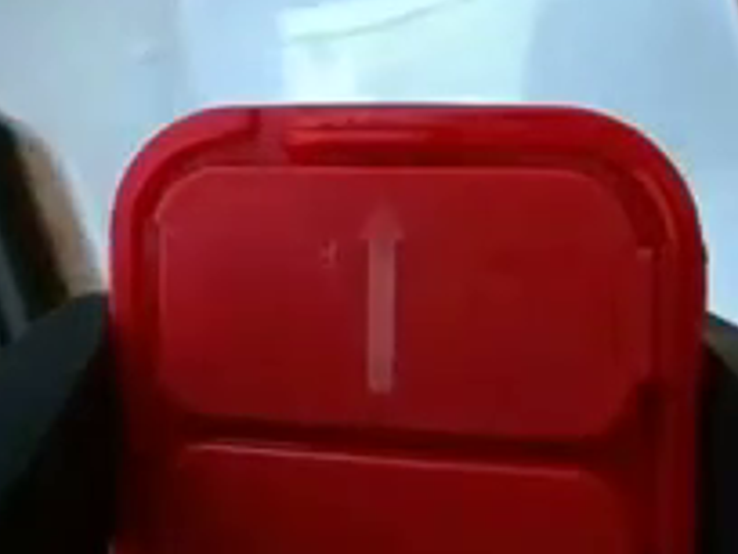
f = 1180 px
What distance is the spot at (631, 316) from the camera at? Answer in cm. Answer in JSON.
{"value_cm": 9.1}

What distance is the spot at (338, 161) from the camera at? Answer in cm. Answer in JSON.
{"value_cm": 9.3}

What distance is the spot at (725, 266) from the camera at? Answer in cm. Answer in JSON.
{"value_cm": 26.9}

